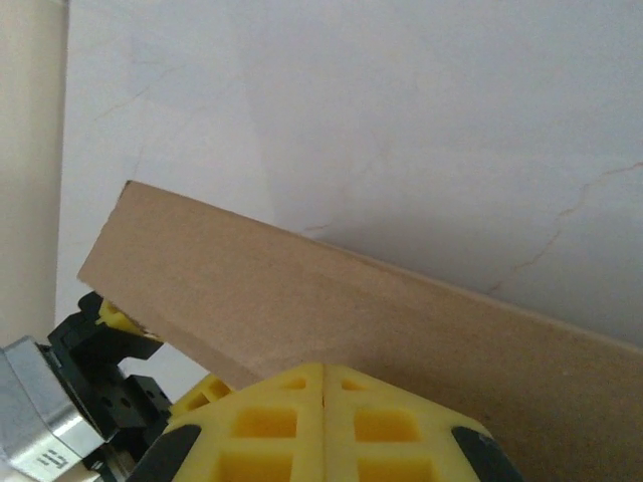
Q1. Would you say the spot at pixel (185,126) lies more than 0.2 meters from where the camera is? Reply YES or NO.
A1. YES.

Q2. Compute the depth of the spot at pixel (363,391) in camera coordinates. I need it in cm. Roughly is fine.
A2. 8 centimeters.

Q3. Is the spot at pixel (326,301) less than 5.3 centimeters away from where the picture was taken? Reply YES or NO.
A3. NO.

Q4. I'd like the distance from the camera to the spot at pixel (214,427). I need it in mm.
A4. 63 millimeters.

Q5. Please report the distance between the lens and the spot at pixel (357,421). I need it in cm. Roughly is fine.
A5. 7 centimeters.

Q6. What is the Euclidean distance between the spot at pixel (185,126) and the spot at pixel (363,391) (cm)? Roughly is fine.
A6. 39 centimeters.

